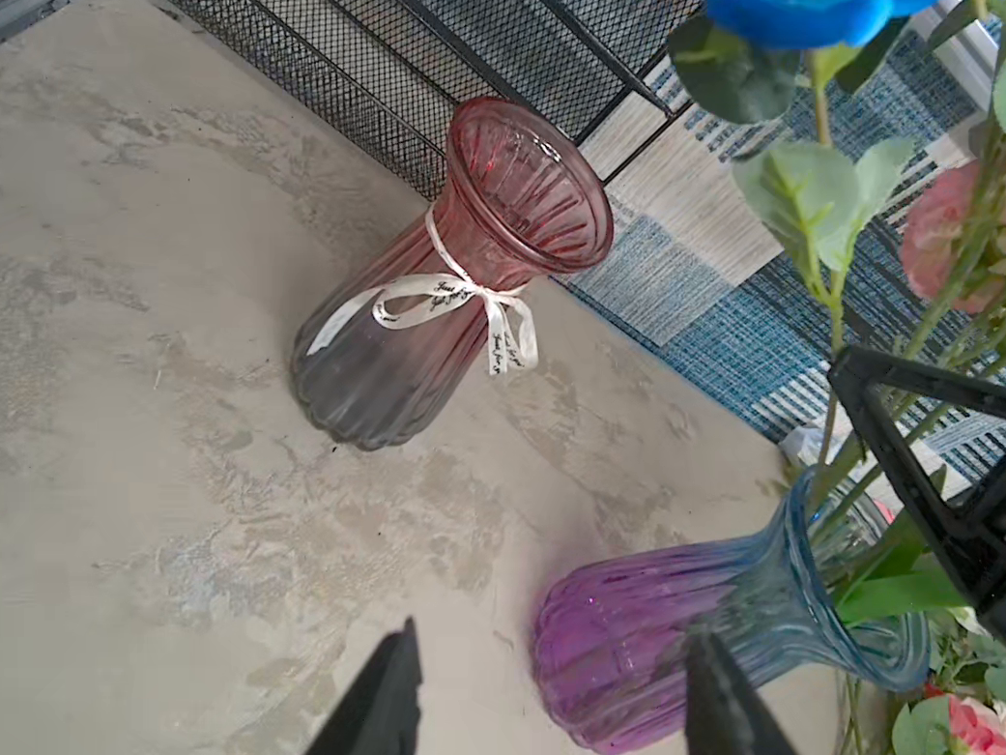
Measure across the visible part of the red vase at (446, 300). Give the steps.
Real size ≈ 22.2 cm
Opposite edges: (345, 442), (564, 136)
Size in pixels = √((564 - 345)² + (442 - 136)²) = 376 px
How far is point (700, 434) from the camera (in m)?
0.679
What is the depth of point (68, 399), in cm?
34.0
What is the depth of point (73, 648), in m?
0.292
